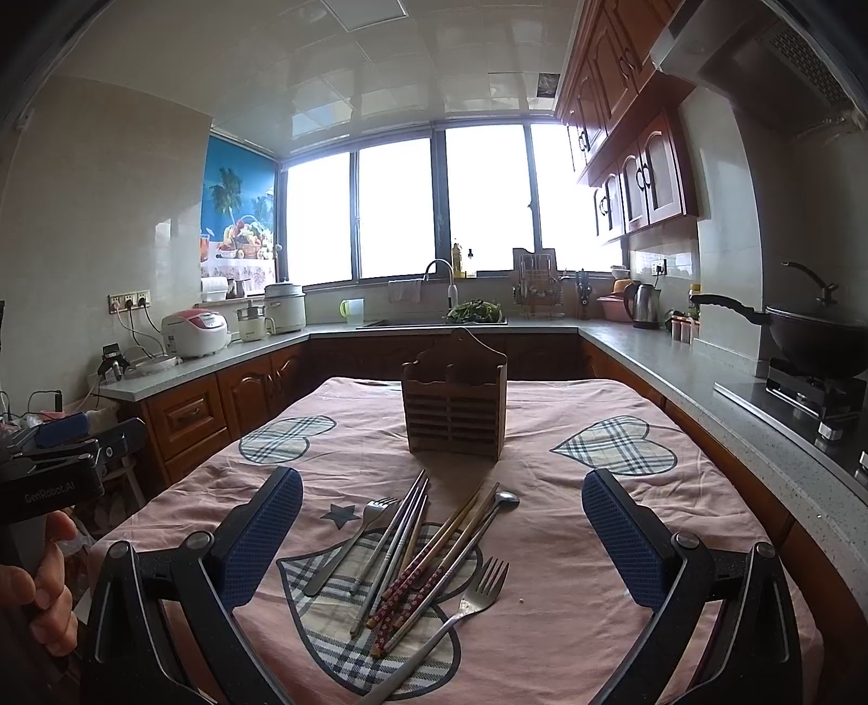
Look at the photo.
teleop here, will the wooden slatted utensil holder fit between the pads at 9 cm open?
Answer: no
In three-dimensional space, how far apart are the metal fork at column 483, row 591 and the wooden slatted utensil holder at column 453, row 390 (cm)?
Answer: 27.7 cm
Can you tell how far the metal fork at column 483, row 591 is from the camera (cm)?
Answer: 23.9 cm
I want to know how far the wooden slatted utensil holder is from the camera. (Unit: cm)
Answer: 46.2 cm
